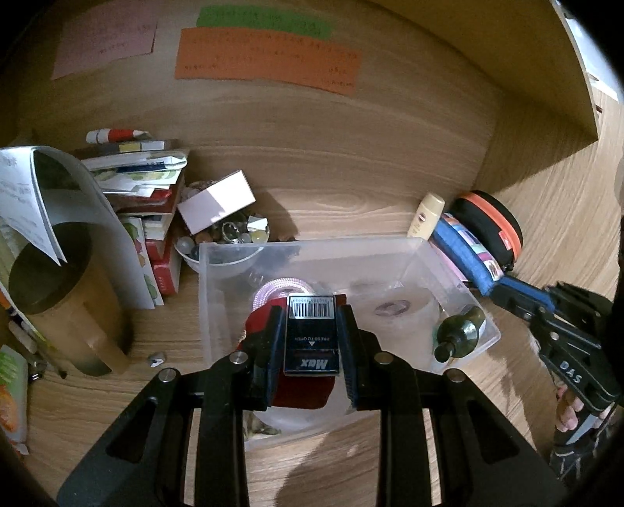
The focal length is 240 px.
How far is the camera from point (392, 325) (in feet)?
0.469

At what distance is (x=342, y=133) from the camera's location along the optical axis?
0.907 ft

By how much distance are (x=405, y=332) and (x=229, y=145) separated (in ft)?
0.834

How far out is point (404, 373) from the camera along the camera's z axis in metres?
0.070

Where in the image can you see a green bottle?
(460,335)

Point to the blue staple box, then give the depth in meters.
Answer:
(311, 336), 0.110 meters

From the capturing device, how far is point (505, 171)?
32.5 centimetres

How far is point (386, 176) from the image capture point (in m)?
0.339

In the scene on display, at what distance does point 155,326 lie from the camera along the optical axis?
0.643 feet

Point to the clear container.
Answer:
(413, 250)

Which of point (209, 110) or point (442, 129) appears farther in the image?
point (442, 129)

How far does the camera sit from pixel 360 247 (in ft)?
0.830

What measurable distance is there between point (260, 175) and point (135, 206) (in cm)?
16.3

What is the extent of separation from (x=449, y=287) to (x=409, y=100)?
253 millimetres

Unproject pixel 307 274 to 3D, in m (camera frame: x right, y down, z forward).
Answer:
(-0.007, 0.023, 0.259)

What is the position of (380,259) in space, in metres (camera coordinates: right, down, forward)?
(0.080, 0.007, 0.281)

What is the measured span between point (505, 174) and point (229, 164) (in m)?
0.467

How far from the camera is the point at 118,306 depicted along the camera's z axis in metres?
0.167

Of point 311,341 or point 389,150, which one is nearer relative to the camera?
point 311,341

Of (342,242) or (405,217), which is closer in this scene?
(342,242)
